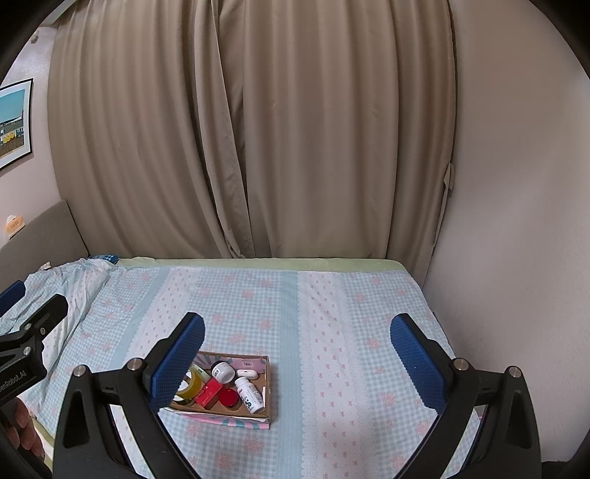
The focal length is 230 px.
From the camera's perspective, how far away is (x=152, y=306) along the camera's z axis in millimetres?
730

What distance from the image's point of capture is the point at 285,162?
2.679 feet

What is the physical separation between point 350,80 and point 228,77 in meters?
0.440

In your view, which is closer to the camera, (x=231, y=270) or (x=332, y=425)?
(x=332, y=425)

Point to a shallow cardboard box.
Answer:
(265, 383)

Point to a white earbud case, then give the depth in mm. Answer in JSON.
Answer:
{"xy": [246, 374], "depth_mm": 522}

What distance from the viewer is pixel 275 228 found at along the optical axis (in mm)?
996

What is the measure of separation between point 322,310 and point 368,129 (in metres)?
0.682

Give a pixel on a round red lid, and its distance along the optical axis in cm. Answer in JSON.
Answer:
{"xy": [229, 397], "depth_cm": 46.2}

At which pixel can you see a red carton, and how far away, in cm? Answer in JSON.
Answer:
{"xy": [209, 394], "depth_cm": 45.7}

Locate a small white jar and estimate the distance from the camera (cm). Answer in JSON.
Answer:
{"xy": [223, 370], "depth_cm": 48.5}

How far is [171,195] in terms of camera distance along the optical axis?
860mm

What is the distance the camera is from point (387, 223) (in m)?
0.938

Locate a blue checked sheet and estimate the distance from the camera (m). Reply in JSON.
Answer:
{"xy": [332, 332], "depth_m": 0.674}

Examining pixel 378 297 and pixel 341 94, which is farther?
pixel 378 297

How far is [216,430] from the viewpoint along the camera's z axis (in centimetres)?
40.0

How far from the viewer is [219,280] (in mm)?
869

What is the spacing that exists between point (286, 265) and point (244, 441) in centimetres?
68.9

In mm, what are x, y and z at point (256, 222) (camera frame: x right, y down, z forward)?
(-175, -128, 1004)

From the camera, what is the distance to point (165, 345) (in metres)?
0.076

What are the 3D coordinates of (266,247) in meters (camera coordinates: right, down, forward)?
(-0.140, -0.020, 1.073)

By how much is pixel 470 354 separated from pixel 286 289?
2.560 ft

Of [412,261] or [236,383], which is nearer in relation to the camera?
[236,383]
